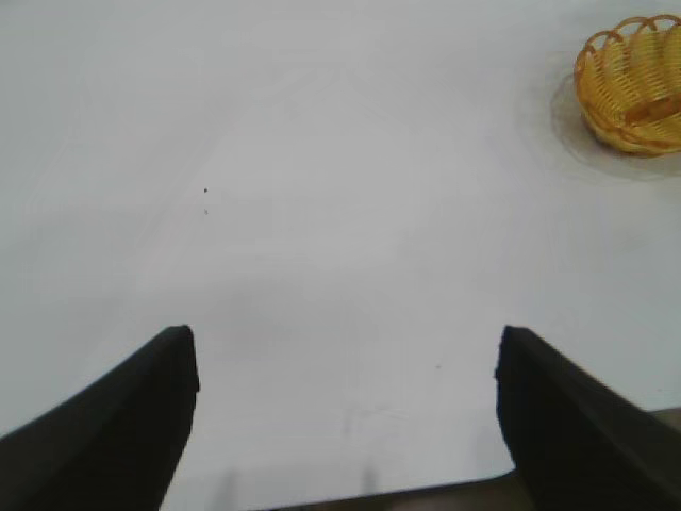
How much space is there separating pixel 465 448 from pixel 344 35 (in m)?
0.359

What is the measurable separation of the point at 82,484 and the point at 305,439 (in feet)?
0.900

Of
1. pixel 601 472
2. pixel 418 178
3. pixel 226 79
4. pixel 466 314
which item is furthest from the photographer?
pixel 226 79

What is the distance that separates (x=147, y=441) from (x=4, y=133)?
17.48 inches

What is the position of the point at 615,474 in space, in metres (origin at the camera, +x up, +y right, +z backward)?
(-0.032, 0.036, -0.075)

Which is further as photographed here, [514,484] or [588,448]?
[514,484]

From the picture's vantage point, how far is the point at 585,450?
3.32 inches

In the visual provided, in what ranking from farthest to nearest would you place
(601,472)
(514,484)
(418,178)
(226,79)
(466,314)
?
(226,79)
(418,178)
(466,314)
(514,484)
(601,472)

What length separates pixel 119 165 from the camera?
1.417 ft

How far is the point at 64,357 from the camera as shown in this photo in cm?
36.1

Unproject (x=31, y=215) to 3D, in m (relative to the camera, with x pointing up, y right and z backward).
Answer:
(0.019, -0.235, -0.411)

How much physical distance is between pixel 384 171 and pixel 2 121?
1.036 ft

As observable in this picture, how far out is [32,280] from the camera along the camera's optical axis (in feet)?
1.269

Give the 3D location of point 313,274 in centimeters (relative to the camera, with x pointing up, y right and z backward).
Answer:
(-2.3, -2.4, -38.6)

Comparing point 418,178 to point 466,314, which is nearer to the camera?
point 466,314

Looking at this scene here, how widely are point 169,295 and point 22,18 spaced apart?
12.95 inches

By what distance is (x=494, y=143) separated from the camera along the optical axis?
1.436ft

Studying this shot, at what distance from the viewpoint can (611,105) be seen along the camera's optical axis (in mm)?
436

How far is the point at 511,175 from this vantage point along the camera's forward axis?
42.3 centimetres

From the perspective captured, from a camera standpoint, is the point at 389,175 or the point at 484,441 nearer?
the point at 484,441

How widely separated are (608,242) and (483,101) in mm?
152

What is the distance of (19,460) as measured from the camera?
0.072m

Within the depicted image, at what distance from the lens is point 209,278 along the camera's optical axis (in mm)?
385
